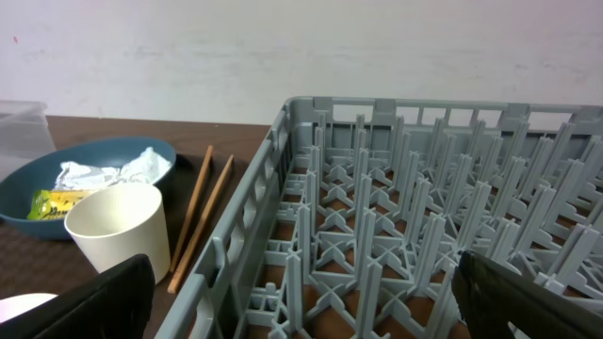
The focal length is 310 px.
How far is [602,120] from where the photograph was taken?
0.432 metres

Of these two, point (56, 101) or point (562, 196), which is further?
point (56, 101)

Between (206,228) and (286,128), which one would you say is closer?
(206,228)

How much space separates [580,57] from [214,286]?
65.1 centimetres

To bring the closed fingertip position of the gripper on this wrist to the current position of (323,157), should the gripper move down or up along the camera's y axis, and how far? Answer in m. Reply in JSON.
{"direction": "up", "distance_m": 0.050}

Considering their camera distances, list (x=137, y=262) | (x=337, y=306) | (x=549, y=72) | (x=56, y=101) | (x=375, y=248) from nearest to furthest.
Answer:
1. (x=137, y=262)
2. (x=337, y=306)
3. (x=375, y=248)
4. (x=549, y=72)
5. (x=56, y=101)

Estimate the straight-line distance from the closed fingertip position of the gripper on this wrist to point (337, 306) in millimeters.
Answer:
189

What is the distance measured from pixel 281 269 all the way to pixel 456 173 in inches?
8.56

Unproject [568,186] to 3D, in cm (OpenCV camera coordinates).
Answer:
(28.3, 2.0, 31.8)

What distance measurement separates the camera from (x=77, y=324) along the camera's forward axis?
65 millimetres

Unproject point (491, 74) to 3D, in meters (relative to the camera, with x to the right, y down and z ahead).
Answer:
(0.335, -0.162, 0.528)

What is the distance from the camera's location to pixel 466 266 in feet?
0.280

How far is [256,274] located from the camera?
0.938 feet

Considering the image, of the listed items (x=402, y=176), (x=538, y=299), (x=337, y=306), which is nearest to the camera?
(x=538, y=299)

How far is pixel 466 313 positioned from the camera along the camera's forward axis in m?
0.083

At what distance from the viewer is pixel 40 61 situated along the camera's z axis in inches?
25.34

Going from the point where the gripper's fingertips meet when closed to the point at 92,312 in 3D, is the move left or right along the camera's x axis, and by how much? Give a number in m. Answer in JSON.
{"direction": "left", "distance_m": 0.047}

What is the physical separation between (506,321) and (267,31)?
22.09 inches

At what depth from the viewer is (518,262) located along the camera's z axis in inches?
11.74

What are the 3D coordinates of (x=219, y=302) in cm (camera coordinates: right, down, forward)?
(-5.4, 9.2, 20.8)

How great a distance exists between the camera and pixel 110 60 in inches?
24.29

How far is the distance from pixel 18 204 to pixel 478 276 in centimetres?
47.7

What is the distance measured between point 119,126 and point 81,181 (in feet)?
0.861

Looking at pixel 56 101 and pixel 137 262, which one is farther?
pixel 56 101

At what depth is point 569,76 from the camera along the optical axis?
513 millimetres

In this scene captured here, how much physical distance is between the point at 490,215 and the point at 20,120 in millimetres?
621

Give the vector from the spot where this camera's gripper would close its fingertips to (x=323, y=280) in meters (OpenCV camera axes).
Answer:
(0.024, 0.070, 0.192)
